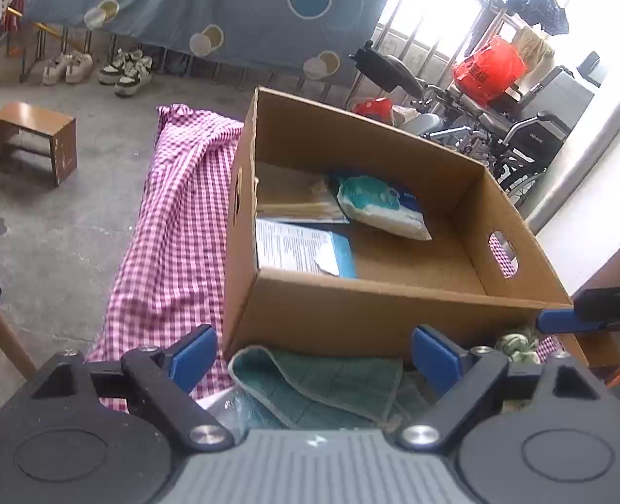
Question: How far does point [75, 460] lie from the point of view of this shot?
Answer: 4.2 cm

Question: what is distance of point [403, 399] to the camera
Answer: 31.7 cm

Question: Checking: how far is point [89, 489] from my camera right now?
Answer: 3.7 cm

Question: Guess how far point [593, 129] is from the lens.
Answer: 89.9 cm

